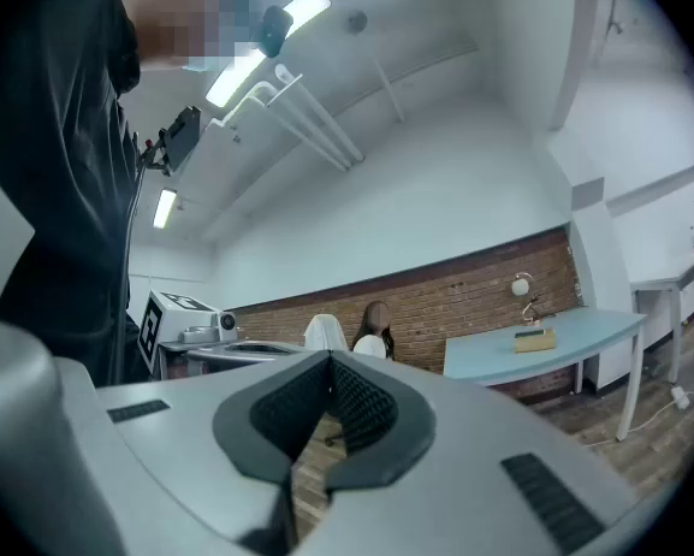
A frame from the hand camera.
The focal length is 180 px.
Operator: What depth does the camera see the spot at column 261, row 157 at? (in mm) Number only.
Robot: 1850
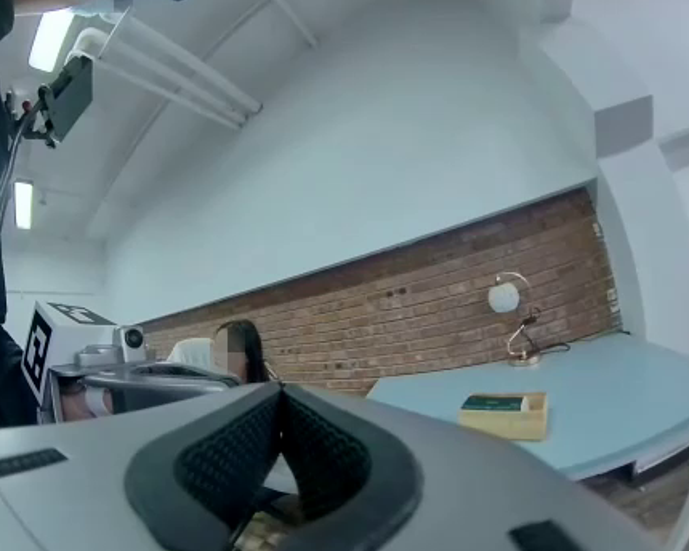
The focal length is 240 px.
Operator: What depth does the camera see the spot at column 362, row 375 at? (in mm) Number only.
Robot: 1368
